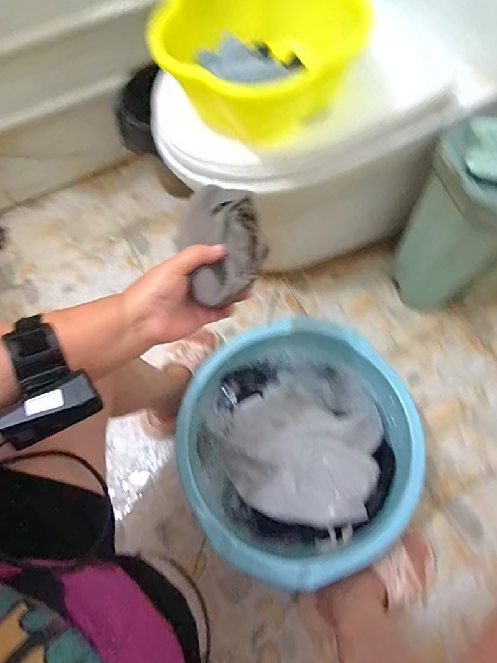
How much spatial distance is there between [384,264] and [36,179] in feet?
3.035

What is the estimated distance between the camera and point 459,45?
620 millimetres

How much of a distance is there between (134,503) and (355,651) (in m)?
0.483

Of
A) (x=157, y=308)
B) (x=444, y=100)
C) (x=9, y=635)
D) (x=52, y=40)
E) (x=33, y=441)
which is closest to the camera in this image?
(x=9, y=635)

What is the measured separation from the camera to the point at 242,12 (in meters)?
0.550

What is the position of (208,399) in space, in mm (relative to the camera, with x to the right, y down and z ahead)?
(-75, 129, 712)

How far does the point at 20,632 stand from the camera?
0.648ft

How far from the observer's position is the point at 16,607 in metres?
0.205

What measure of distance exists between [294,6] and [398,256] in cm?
49.7

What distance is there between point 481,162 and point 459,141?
0.049 metres

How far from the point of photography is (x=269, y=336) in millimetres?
707

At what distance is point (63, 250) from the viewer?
39.93 inches

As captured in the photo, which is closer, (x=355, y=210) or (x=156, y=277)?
(x=156, y=277)

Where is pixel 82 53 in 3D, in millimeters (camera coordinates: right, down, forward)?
(-363, -608, 824)

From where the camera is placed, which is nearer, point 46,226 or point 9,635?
point 9,635

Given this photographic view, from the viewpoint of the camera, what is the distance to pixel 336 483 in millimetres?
586

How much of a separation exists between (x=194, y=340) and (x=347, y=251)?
17.19 inches

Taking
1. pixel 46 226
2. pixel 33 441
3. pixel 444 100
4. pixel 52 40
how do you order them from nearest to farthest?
pixel 33 441, pixel 444 100, pixel 52 40, pixel 46 226

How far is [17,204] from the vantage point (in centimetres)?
103.6

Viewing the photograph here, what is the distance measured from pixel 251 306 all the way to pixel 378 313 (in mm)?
307

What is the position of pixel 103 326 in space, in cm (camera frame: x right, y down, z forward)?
(-12.4, -0.5, 32.3)

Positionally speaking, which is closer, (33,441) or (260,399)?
(33,441)

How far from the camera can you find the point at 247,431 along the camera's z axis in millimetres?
659
